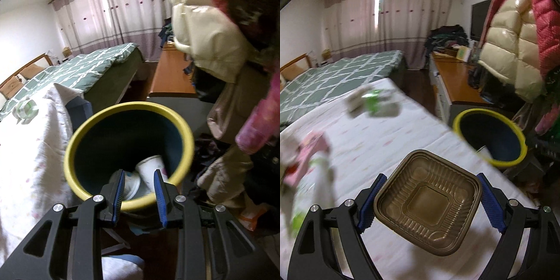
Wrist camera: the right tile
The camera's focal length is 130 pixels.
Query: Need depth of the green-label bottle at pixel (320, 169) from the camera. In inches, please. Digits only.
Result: 6.3
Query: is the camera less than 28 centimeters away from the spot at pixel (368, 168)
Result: Yes.
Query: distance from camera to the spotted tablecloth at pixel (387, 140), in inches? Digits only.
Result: 9.9
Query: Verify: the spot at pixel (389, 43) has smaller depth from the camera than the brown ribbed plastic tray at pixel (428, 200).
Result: No.
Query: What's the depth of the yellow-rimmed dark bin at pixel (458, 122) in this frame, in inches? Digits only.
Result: 14.4
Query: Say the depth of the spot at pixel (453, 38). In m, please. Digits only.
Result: 1.648
